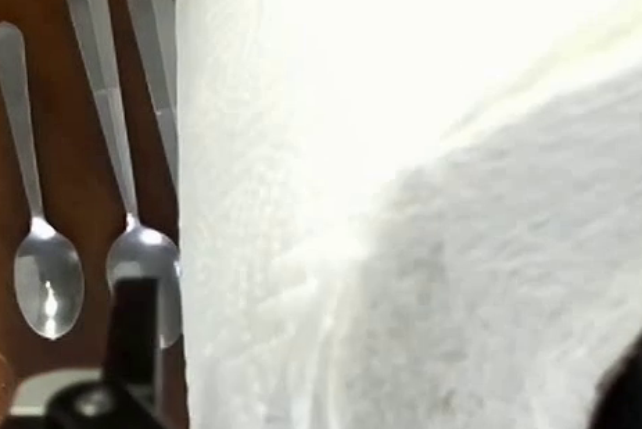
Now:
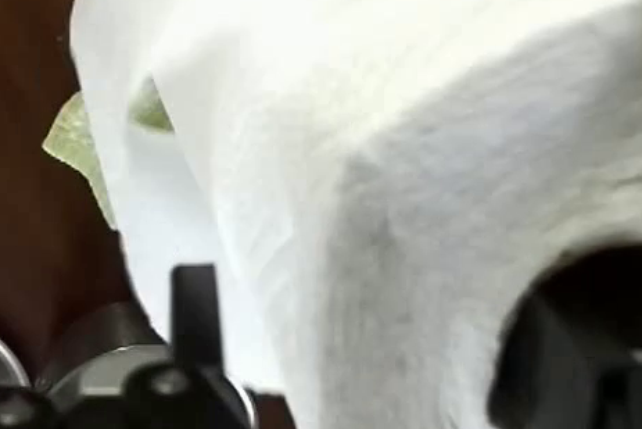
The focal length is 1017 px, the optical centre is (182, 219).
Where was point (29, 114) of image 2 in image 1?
out of view
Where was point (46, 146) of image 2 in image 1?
out of view
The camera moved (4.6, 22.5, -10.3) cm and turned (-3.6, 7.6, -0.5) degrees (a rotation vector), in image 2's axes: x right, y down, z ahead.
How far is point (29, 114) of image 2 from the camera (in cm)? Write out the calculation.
In image 1: out of view, so can't triangulate
Depth by eye ≈ 62.8 cm
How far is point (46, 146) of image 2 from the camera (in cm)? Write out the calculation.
In image 1: out of view, so can't triangulate
Depth by eye ≈ 63.1 cm
